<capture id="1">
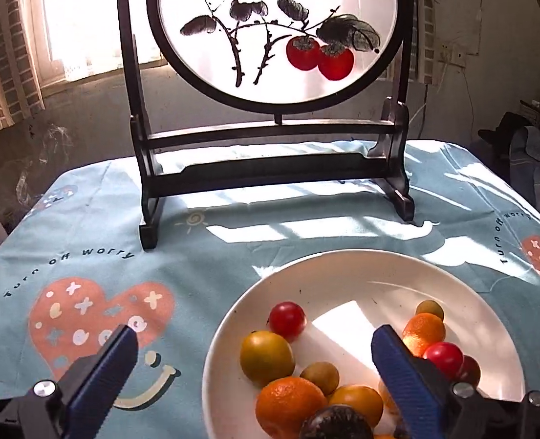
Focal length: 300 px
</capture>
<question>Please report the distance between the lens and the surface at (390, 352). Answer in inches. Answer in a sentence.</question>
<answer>Judging by eye, the surface at (390, 352) is 3.8 in from the camera.</answer>
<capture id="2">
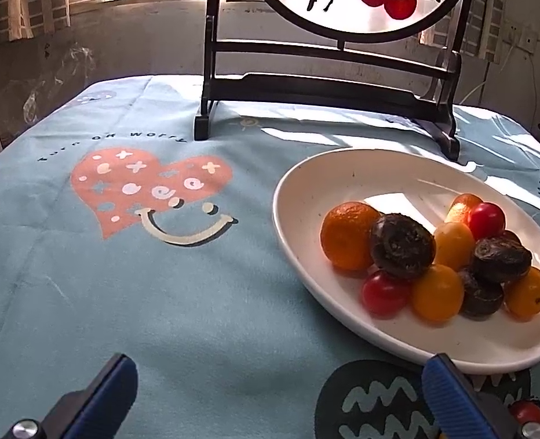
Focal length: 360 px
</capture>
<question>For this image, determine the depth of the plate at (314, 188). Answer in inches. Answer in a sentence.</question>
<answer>Judging by eye, the plate at (314, 188) is 12.0 in from the camera.</answer>
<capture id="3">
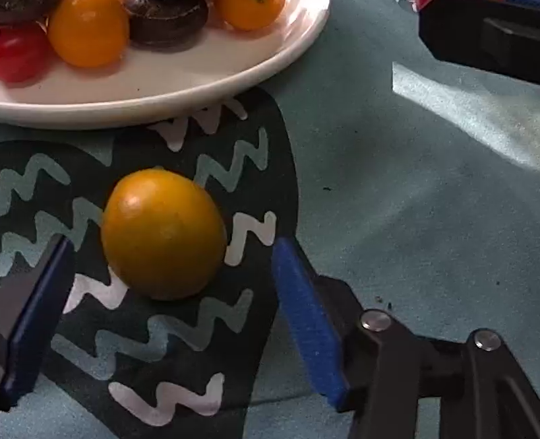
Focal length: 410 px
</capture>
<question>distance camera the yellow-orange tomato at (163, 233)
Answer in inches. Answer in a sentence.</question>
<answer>In this image, the depth of the yellow-orange tomato at (163, 233) is roughly 4.4 in.</answer>
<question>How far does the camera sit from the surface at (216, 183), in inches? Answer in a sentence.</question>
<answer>The surface at (216, 183) lies at roughly 6.1 in from the camera.</answer>
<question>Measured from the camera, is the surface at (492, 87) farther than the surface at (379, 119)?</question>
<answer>yep</answer>
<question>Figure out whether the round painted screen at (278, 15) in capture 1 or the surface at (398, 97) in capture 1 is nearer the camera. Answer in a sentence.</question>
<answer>In the depth comparison of the surface at (398, 97) in capture 1 and the round painted screen at (278, 15) in capture 1, the closer one is the round painted screen at (278, 15) in capture 1.</answer>
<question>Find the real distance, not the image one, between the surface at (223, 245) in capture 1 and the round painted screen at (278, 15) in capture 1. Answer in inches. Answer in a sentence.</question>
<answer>The surface at (223, 245) in capture 1 and the round painted screen at (278, 15) in capture 1 sit about 10.7 in from each other.</answer>
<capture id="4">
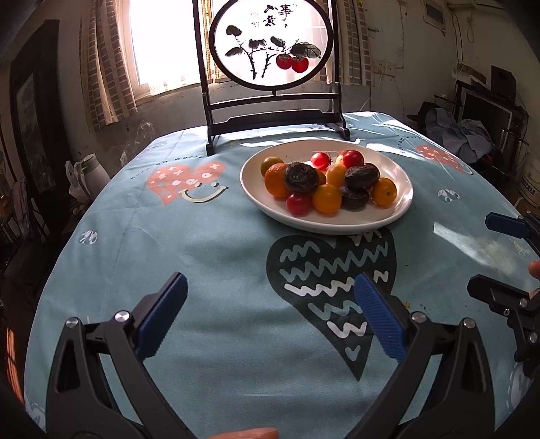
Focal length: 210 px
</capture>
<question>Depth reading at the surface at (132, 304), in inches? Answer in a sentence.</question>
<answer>Seen from the camera, the surface at (132, 304) lies at a depth of 6.6 in.</answer>
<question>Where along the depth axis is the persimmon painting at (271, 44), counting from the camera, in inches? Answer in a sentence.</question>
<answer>The range from the camera to the persimmon painting at (271, 44) is 14.7 in.</answer>
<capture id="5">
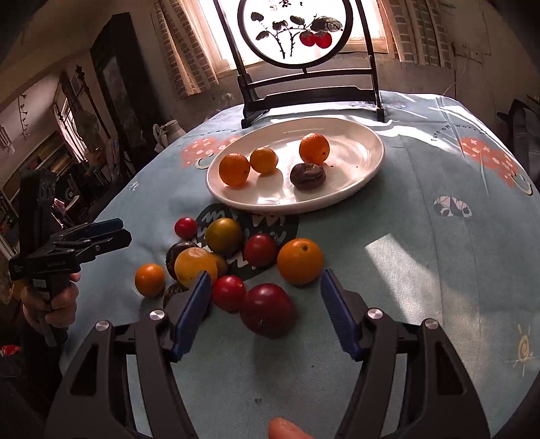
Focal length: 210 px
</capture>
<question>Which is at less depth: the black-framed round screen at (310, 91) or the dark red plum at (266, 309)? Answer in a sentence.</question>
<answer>Of the black-framed round screen at (310, 91) and the dark red plum at (266, 309), the lower depth value goes to the dark red plum.</answer>
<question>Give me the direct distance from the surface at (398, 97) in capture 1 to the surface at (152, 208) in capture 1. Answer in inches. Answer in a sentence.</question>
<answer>The segment joining the surface at (398, 97) in capture 1 and the surface at (152, 208) in capture 1 has a length of 13.9 in.</answer>
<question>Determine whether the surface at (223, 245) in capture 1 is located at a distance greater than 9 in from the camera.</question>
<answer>yep</answer>
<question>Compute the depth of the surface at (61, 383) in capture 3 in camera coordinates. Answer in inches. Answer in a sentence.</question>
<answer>The estimated depth of the surface at (61, 383) in capture 3 from the camera is 4.3 in.</answer>
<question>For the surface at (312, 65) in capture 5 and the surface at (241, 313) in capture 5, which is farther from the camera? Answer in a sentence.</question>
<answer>For the surface at (312, 65) in capture 5 versus the surface at (241, 313) in capture 5, the deeper object is the surface at (312, 65) in capture 5.</answer>
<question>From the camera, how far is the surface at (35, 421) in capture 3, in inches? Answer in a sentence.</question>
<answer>Along the camera's viewing axis, the surface at (35, 421) in capture 3 is 4.0 in out.</answer>
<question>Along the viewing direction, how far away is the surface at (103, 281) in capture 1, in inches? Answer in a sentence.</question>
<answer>In camera coordinates, the surface at (103, 281) in capture 1 has a depth of 10.9 in.</answer>
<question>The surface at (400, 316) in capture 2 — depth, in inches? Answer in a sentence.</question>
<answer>Measured from the camera, the surface at (400, 316) in capture 2 is 8.3 in away.</answer>
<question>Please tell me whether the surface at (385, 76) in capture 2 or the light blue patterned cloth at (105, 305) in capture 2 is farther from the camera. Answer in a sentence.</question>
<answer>Checking the surface at (385, 76) in capture 2 against the light blue patterned cloth at (105, 305) in capture 2, the farther from the camera turns out to be the surface at (385, 76) in capture 2.</answer>
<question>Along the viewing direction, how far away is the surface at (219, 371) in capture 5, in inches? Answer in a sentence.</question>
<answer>The depth of the surface at (219, 371) in capture 5 is 5.1 in.</answer>
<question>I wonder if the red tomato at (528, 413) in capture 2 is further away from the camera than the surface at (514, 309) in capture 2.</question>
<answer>nope</answer>
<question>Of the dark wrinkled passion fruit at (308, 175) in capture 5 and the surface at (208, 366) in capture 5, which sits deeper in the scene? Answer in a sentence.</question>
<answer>Of the dark wrinkled passion fruit at (308, 175) in capture 5 and the surface at (208, 366) in capture 5, the more distant from the viewpoint is the dark wrinkled passion fruit at (308, 175) in capture 5.</answer>
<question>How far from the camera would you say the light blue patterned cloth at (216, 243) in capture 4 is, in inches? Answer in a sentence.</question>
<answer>The z-distance from the camera to the light blue patterned cloth at (216, 243) in capture 4 is 9.1 in.</answer>
